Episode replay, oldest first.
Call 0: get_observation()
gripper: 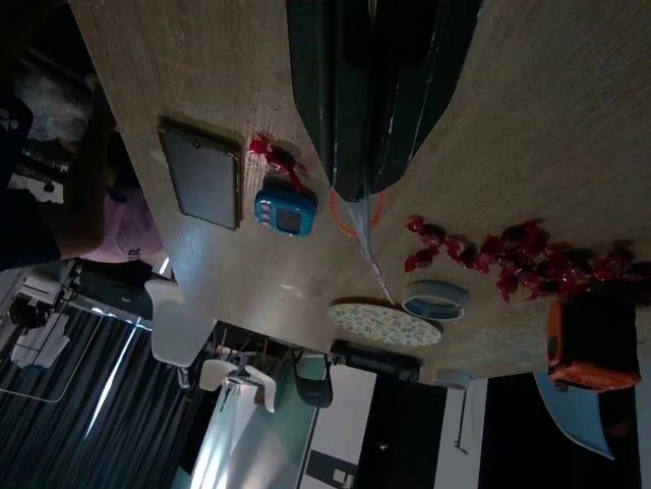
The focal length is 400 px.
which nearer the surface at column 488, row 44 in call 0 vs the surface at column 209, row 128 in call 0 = surface at column 488, row 44 in call 0
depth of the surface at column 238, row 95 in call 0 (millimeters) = 289
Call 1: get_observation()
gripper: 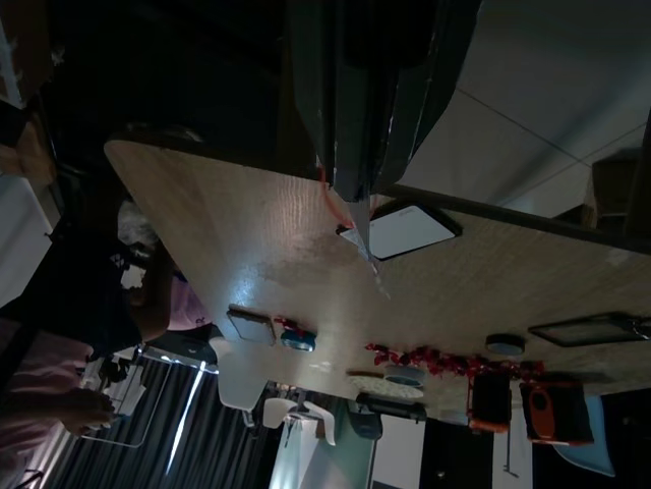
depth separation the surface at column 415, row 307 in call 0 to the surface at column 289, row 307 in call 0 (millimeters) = 211
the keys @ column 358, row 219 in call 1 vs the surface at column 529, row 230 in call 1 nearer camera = keys @ column 358, row 219 in call 1
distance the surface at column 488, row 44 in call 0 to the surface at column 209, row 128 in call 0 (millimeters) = 218
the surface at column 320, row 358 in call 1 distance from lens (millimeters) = 900
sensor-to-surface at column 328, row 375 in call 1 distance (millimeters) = 1095
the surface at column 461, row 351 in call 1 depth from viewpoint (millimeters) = 642
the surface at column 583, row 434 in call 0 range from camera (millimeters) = 1056
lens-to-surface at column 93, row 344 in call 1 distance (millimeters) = 1155
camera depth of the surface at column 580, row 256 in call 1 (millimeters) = 321
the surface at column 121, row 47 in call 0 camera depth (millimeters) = 274
